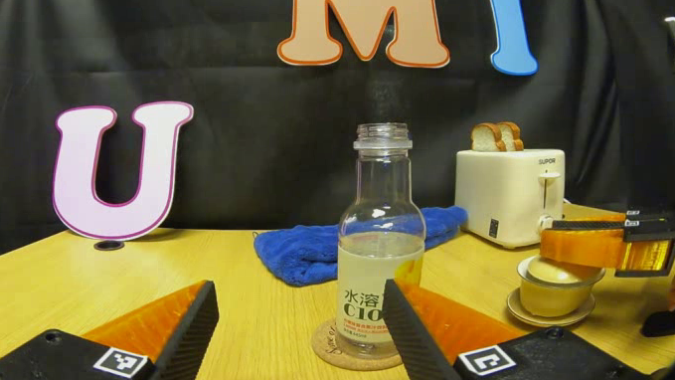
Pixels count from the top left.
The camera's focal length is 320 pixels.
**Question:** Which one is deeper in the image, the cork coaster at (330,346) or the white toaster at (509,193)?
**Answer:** The white toaster is more distant.

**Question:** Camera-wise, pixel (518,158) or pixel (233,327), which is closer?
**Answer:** Going with pixel (233,327).

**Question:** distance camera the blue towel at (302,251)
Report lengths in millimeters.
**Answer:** I'd estimate 390 millimetres.

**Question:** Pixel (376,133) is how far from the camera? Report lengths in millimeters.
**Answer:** Estimated at 203 millimetres.

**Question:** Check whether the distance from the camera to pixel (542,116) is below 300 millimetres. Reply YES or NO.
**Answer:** NO

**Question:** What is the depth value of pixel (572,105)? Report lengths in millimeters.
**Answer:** Close to 696 millimetres.

